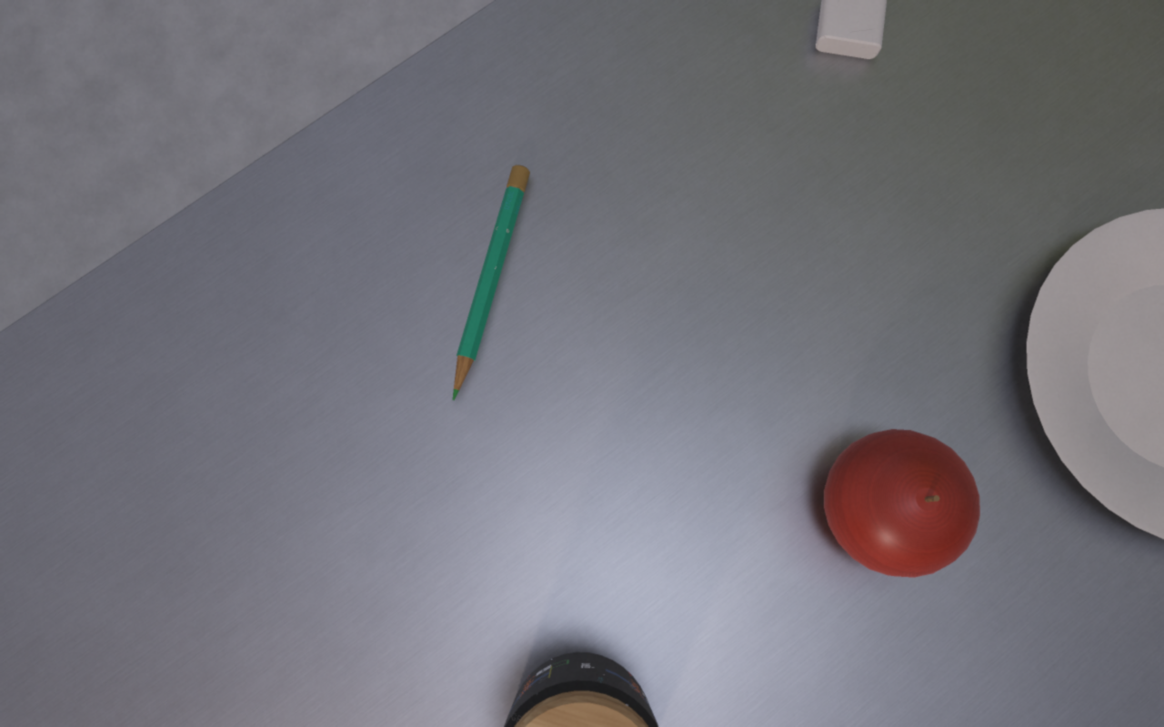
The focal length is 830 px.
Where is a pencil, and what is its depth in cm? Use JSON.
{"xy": [490, 273], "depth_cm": 45.4}
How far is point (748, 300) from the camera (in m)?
0.462
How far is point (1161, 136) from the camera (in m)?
0.484
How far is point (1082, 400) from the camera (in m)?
0.443
